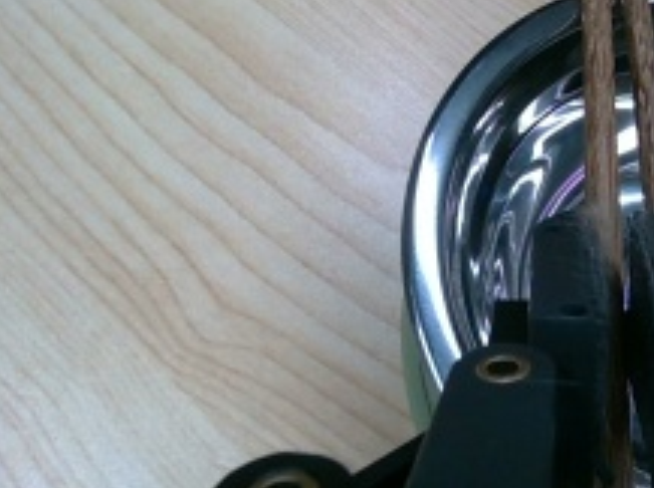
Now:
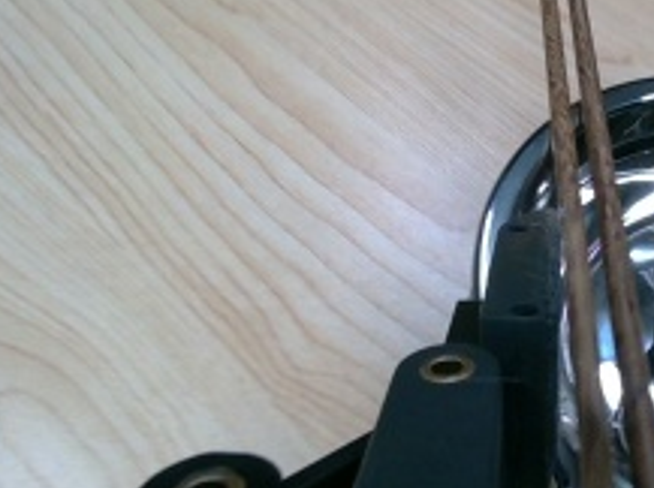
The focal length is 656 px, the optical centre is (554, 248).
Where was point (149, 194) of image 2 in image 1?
[16, 128]
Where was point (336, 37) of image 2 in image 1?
out of view
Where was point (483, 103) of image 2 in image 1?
[433, 17]
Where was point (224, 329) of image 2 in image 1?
[113, 294]
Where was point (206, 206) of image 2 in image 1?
[90, 142]
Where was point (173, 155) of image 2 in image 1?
[47, 79]
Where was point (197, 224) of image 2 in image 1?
[78, 165]
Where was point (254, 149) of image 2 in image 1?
[151, 71]
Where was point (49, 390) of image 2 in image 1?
out of view
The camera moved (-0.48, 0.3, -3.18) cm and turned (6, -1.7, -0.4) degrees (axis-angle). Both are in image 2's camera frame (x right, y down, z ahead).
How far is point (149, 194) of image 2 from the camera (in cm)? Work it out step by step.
Same point in image 1: (16, 128)
Lens distortion: too large to triangulate
Depth by eye ≈ 20.1 cm
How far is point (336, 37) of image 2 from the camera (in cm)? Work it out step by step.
Same point in image 1: out of view, so can't triangulate
Depth by eye ≈ 24.6 cm
